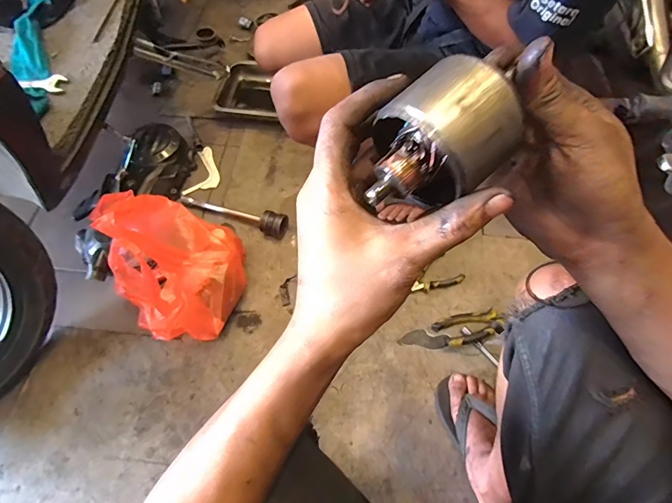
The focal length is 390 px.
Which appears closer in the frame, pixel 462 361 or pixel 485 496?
pixel 485 496

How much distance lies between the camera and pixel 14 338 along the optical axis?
0.714m

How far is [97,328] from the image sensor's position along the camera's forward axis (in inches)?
31.52

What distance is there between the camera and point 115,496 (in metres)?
0.674

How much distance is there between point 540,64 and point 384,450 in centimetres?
68.1

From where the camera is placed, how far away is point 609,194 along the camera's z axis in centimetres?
21.1

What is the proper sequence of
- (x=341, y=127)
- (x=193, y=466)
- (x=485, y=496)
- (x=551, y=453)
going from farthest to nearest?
(x=485, y=496) > (x=551, y=453) > (x=193, y=466) > (x=341, y=127)

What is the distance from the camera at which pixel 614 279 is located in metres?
0.256

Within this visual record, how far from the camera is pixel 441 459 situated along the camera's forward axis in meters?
0.694

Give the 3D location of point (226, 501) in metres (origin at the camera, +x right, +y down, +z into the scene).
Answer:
(-0.064, 0.147, 0.229)

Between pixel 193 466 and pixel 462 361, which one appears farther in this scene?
pixel 462 361

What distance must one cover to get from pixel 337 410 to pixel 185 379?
300 millimetres

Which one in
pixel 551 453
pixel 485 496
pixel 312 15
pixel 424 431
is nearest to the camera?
pixel 551 453

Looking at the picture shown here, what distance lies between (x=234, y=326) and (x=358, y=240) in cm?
68.0

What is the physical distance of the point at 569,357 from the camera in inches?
13.44

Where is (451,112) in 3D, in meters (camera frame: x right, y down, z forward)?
(0.051, -0.061, 0.171)

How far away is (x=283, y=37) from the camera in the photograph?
832 mm

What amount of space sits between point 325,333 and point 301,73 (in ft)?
1.778

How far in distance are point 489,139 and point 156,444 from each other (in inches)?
30.18

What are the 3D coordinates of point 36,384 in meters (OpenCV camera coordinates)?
(-0.562, 0.249, 0.731)

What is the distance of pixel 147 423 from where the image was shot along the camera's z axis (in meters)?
0.716

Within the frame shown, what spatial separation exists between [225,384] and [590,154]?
28.24 inches

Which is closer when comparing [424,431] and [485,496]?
[485,496]
